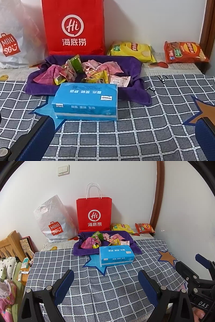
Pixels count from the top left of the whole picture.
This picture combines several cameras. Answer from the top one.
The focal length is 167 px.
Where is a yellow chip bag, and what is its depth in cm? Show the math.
Location: (131, 51)
Endpoints: (111, 45), (153, 55)
Span in pixels = √((153 − 111)² + (55 − 45)²) = 43 px
True span ≈ 17.6 cm
Distance = focal length × true span / span in pixels = 167 × 17.6 / 43 = 68.4 cm
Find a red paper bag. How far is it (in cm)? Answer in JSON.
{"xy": [73, 24], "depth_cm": 56.5}
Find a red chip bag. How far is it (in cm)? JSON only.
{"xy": [185, 51], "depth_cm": 67.6}
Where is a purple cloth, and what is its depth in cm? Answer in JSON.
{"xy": [41, 87], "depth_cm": 43.8}
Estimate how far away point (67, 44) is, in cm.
60.5
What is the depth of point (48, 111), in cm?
40.3
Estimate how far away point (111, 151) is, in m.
0.312
